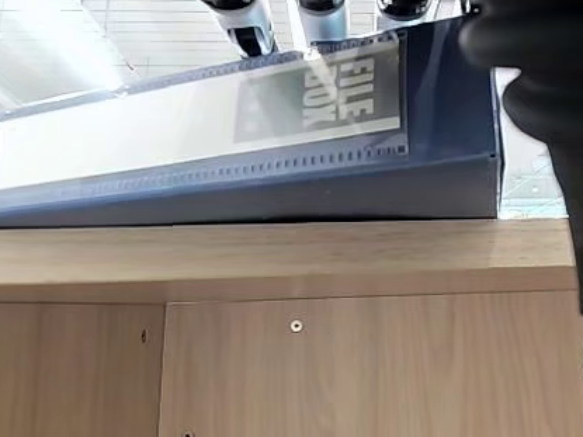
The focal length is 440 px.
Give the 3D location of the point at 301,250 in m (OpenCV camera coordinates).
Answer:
(0.003, 0.010, 0.137)

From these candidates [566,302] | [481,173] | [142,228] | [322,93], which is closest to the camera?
[481,173]

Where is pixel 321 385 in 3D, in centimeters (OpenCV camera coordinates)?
(2.6, 14.1, 37.2)

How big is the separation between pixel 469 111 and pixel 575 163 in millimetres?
50

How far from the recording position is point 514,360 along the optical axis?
33.7 cm

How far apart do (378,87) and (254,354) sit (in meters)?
0.320

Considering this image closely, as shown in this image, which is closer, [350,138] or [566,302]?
[350,138]

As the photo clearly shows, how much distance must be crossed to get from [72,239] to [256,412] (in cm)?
27.1

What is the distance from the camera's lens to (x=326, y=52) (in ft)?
0.429

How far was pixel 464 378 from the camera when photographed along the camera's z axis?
1.132ft

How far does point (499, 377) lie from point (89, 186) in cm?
32.7

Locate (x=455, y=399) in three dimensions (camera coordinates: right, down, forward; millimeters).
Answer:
(133, 147, 342)

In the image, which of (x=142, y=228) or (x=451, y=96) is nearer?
(x=451, y=96)

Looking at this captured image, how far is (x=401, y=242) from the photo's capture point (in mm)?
129

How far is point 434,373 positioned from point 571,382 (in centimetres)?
10.8

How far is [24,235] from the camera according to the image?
16.3cm

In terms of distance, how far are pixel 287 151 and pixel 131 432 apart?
1.013 feet

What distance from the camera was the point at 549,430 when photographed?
12.58 inches

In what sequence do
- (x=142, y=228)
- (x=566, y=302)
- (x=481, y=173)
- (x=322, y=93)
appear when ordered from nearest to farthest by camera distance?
1. (x=481, y=173)
2. (x=322, y=93)
3. (x=142, y=228)
4. (x=566, y=302)

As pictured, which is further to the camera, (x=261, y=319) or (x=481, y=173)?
(x=261, y=319)

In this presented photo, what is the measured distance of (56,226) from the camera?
16.1cm

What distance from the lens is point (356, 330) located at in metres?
0.376

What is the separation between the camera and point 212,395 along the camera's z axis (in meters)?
0.391
